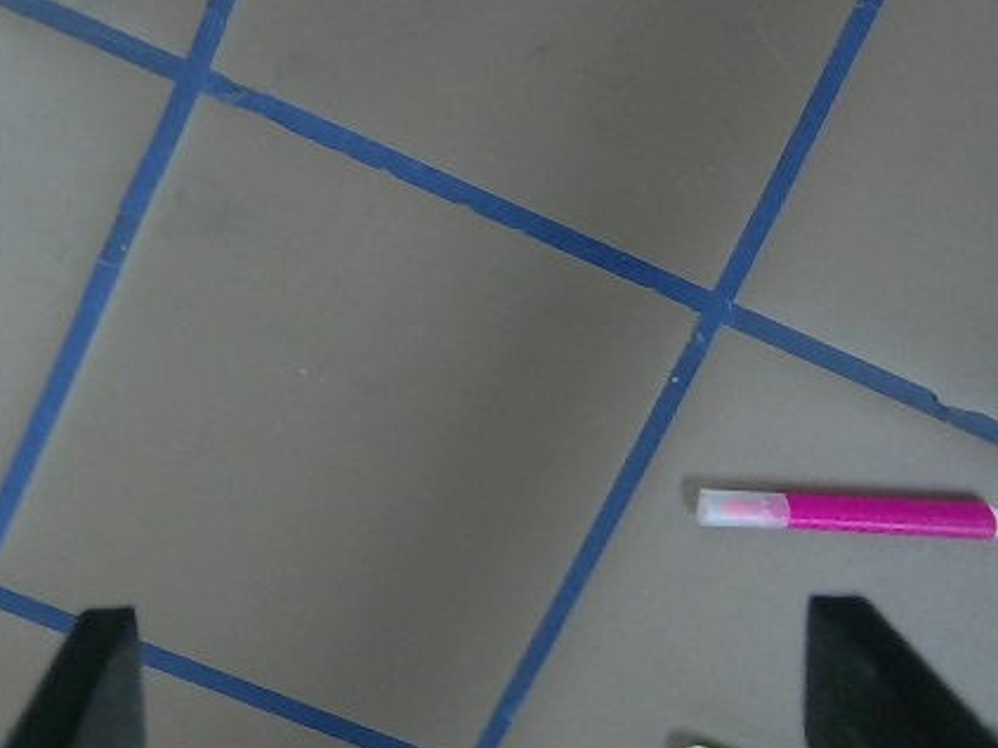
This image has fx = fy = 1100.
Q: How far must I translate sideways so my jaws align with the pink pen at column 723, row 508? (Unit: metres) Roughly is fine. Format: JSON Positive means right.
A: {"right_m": 0.13}
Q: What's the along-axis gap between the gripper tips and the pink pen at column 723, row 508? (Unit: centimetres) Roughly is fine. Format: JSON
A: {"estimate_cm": 30}
